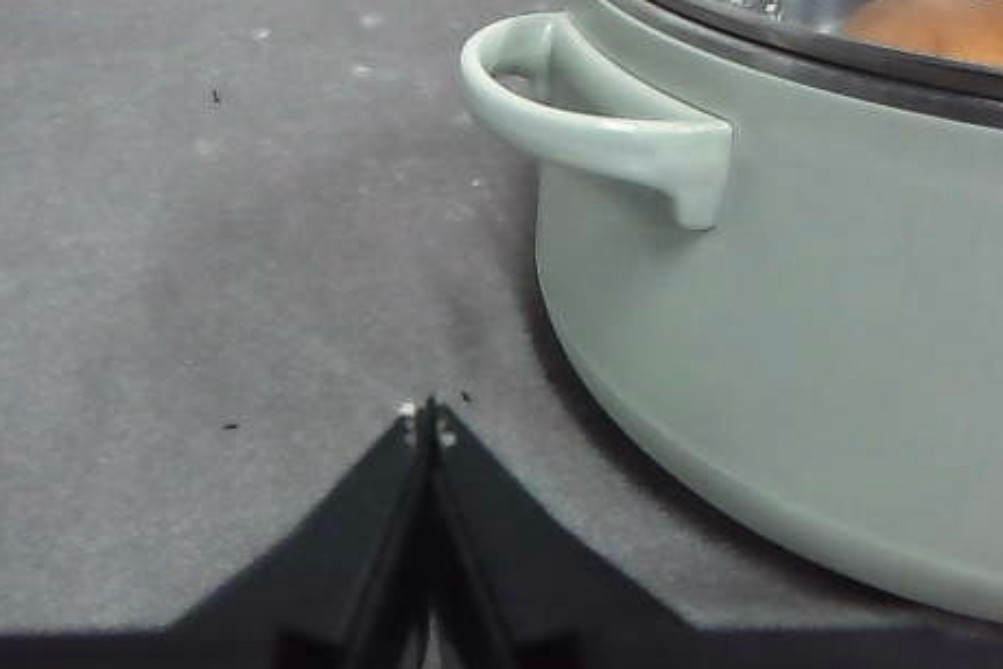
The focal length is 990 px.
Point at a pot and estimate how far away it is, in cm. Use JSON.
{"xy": [827, 239], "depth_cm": 20.0}
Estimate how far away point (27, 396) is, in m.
0.325
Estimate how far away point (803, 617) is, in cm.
24.3
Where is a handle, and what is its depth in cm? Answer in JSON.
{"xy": [676, 151], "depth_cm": 20.8}
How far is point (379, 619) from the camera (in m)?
0.089
